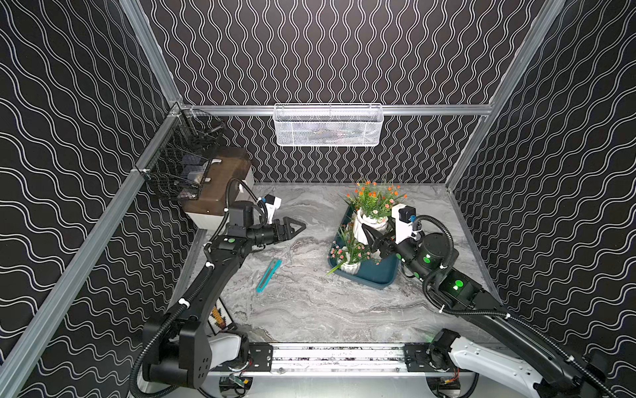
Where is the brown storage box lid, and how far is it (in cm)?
(217, 194), 92.6 cm
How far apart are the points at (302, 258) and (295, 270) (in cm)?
5.4
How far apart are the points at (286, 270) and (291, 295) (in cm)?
9.6
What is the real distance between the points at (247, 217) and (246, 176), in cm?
47.4
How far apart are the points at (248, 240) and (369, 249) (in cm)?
31.2
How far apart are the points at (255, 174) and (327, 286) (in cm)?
65.7
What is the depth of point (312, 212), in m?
1.119
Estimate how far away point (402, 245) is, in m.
0.599
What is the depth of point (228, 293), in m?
0.889
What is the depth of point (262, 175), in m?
1.234
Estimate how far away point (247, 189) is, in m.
0.710
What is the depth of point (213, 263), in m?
0.533
